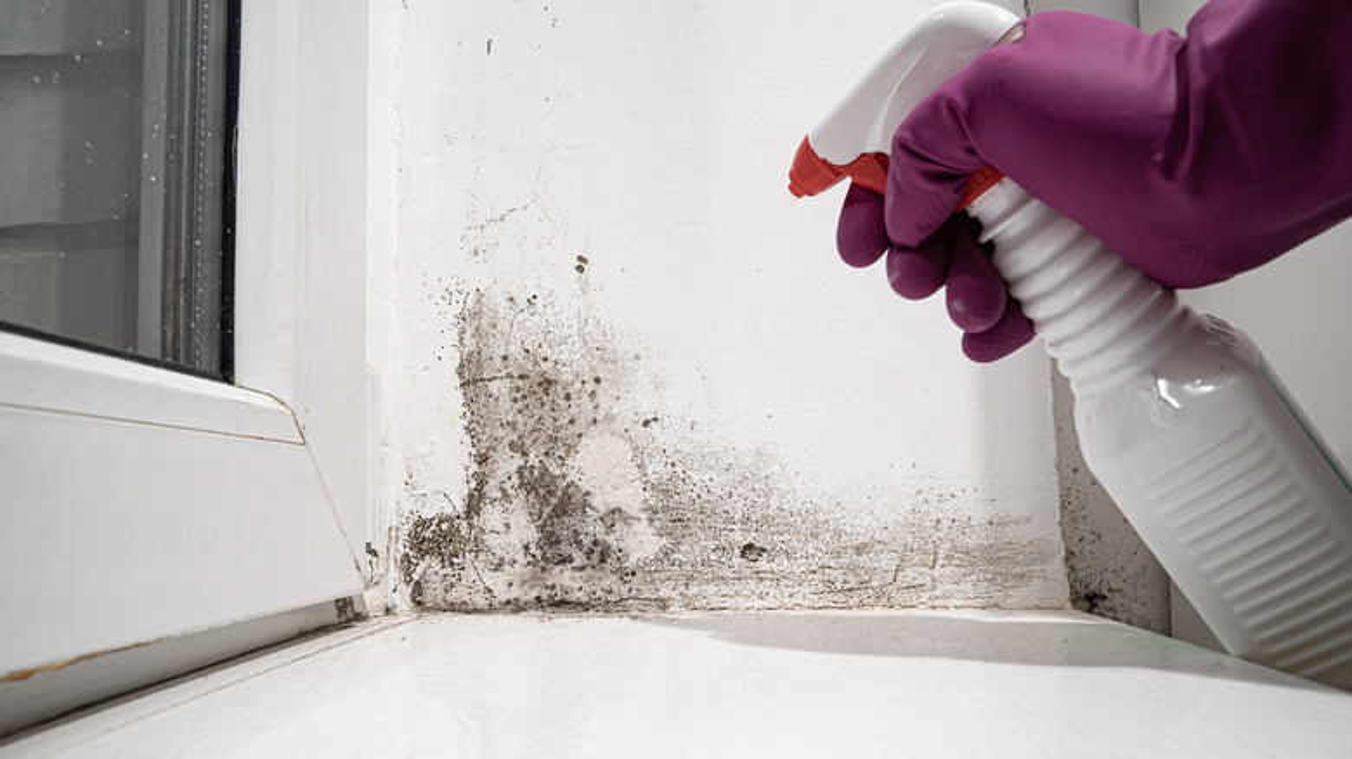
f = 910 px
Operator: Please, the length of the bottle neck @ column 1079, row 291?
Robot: 8.9 cm
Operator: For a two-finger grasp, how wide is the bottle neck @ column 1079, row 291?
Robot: 4.1 cm
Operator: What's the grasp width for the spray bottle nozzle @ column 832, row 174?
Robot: 2.3 cm
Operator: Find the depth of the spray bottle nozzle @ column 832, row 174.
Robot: 37.9 cm
